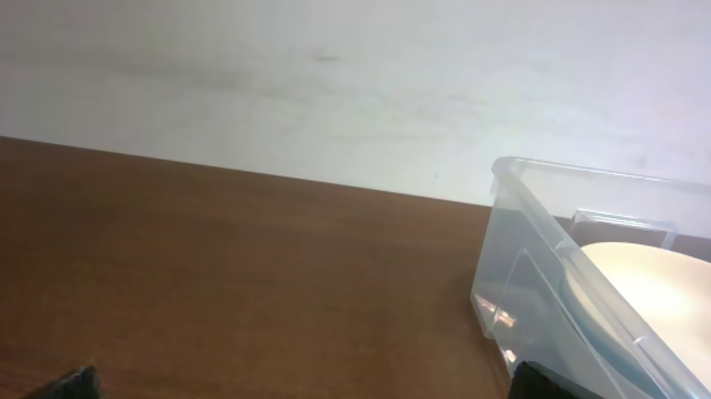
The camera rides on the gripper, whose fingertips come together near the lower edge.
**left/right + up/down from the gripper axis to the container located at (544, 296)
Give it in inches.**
In the gripper frame, pointing the fingers straight at the container located at (544, 296) calls for a shift of 6.2 in to the right and 3.5 in down.

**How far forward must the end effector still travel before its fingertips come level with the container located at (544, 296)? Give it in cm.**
Roughly 16.8 cm ahead of the tips.

